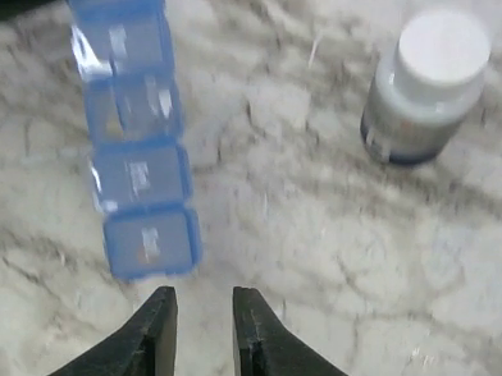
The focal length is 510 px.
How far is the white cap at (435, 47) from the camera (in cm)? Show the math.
Real size ≈ 3.8 cm
Edge pixels: (398, 47), (489, 47)
Size in pixels = 489 - 398 = 91 px
Distance from the camera = focal length × real size / size in pixels = 510 × 3.8 / 91 = 21.3 cm
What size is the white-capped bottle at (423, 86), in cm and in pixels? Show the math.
Real size ≈ 8.9 cm
Edge pixels: (374, 157), (473, 17)
Size in pixels = √((473 - 374)² + (157 - 17)²) = 171 px
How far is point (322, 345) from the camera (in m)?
0.276
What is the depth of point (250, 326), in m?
0.109
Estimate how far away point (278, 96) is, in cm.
31.5
